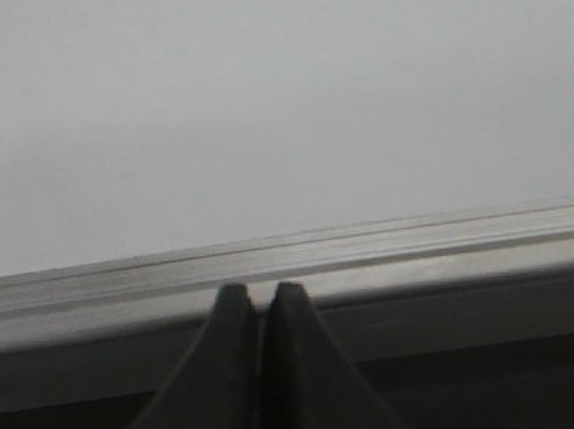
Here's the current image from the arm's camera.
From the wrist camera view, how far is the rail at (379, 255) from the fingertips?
Close to 8.1 centimeters.
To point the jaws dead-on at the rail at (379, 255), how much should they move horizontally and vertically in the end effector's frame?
It's 3.2 centimeters right and 2.6 centimeters down.
